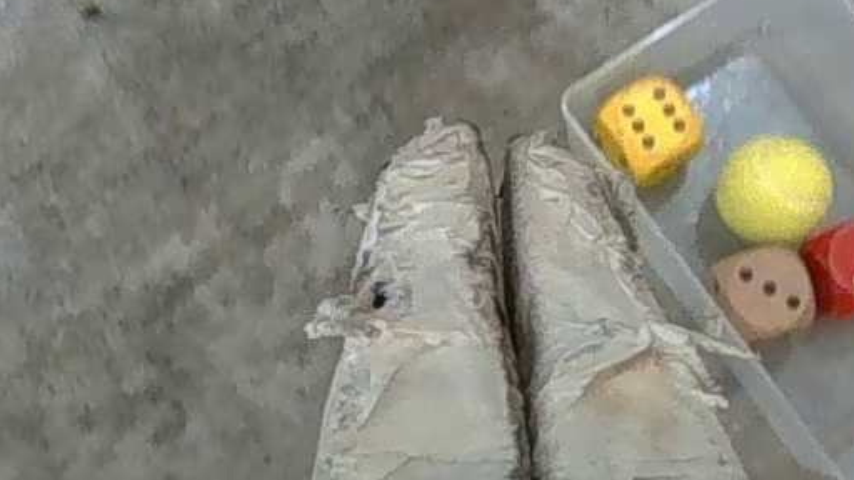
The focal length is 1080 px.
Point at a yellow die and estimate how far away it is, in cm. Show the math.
Position in the image: (644, 120)
Edge pixels: (615, 94), (684, 163)
Size in the image = √((684 − 615)² + (163 − 94)²) = 98 px
Actual size ≈ 5.8 cm
Depth = focal length × actual size ÷ size in the image = 1080 × 5.8 ÷ 98 = 63.9 cm
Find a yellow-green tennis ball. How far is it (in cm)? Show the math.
Position in the image: (778, 182)
Edge pixels: (718, 187), (833, 192)
Size in the image = √((833 − 718)² + (192 − 187)²) = 115 px
Actual size ≈ 6.3 cm
Depth = focal length × actual size ÷ size in the image = 1080 × 6.3 ÷ 115 = 59.2 cm
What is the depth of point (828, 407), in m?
0.632
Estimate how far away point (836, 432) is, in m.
0.629
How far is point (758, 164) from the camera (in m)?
0.617
